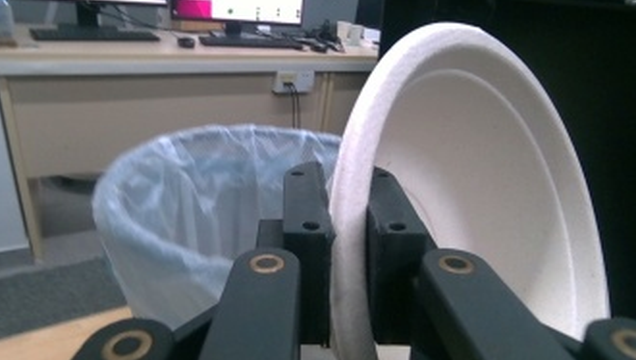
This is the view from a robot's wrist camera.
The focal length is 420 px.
What's the distance to the surface at (459, 214) from the camera position? 7.7 inches.
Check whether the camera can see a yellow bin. No.
Give me the range from the camera to the surface at (4, 51). 46.6 inches.
Locate the bin and estimate the distance from the camera (inches). (203, 205), 15.4 inches
